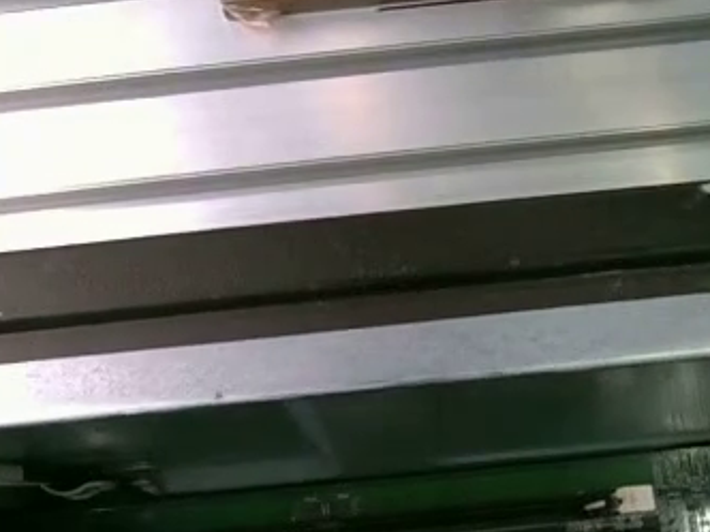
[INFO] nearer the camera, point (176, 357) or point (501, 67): point (176, 357)
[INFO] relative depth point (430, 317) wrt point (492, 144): -19.4 centimetres
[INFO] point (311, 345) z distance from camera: 8.6 centimetres
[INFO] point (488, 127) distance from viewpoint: 28.4 centimetres
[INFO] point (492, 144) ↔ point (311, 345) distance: 20.6 centimetres
